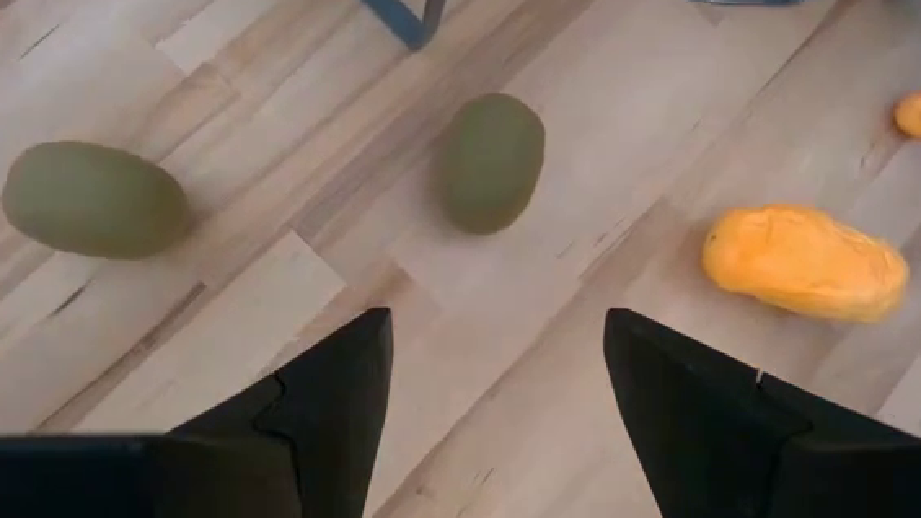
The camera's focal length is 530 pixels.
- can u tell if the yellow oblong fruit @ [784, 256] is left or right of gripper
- Right for the yellow oblong fruit @ [784, 256].
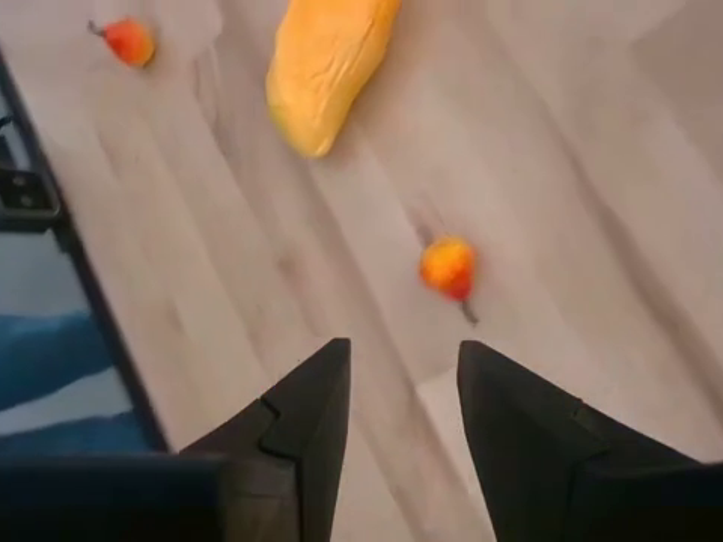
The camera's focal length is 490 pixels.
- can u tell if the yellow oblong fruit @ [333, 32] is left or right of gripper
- Left for the yellow oblong fruit @ [333, 32].
